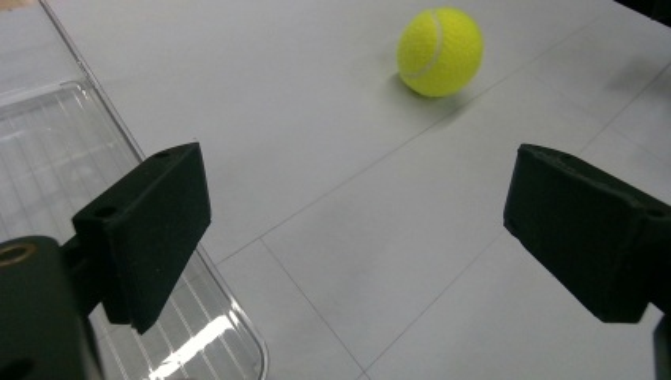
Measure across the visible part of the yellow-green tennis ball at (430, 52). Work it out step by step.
Actual size ~ 6.1 cm
Edge pixels: (398, 52), (481, 52)
Size in pixels = 481 - 398 = 83 px
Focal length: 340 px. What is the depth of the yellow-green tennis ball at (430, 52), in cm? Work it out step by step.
Distance from the camera = focal length * actual size / size in pixels = 340 * 6.1 / 83 = 25.0 cm
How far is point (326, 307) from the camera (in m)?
0.185
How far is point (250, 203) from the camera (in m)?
0.213
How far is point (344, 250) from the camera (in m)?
0.205
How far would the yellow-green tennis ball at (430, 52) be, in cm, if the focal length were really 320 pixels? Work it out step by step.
Distance from the camera = focal length * actual size / size in pixels = 320 * 6.1 / 83 = 23.5 cm
